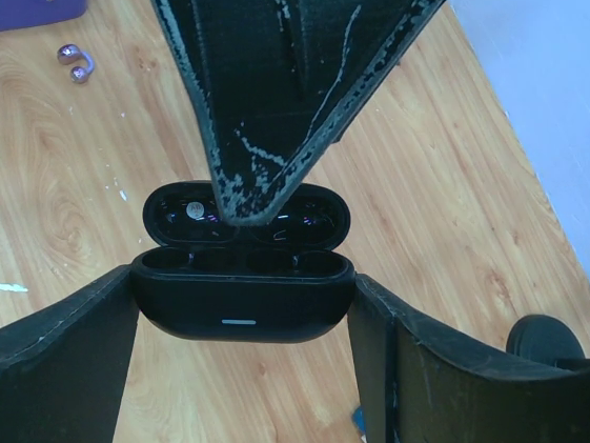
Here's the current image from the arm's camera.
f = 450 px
d_depth(the point at (74, 19), the point at (226, 167)) - 26.3 centimeters
d_depth(the point at (12, 1), the point at (128, 298)) - 18.3 centimeters
d_depth(the point at (541, 250), the point at (328, 297)) - 43.2 centimeters
